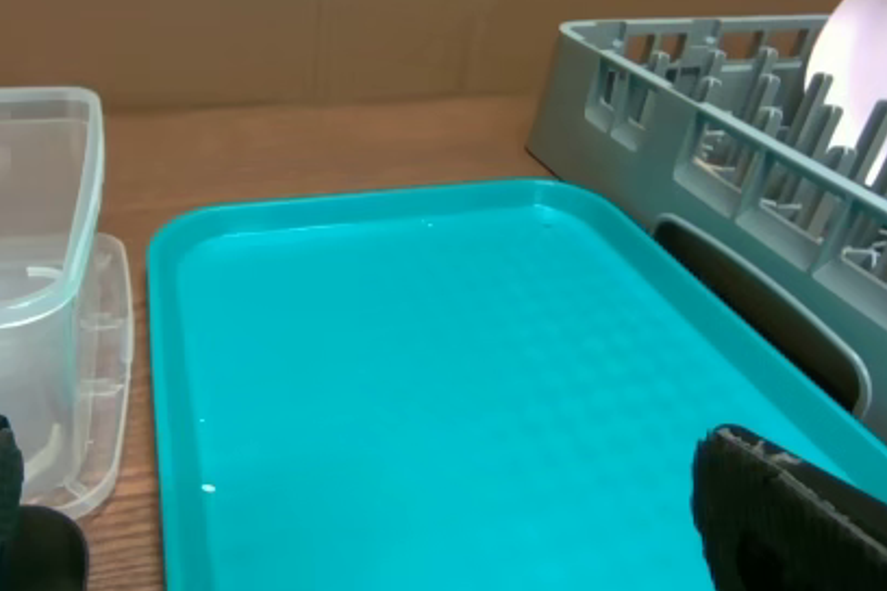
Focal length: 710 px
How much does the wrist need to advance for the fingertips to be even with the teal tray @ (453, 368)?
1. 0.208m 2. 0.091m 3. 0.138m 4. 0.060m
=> 1
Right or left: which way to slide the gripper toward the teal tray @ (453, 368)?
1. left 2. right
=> 2
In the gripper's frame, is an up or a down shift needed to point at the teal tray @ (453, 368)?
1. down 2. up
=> 1
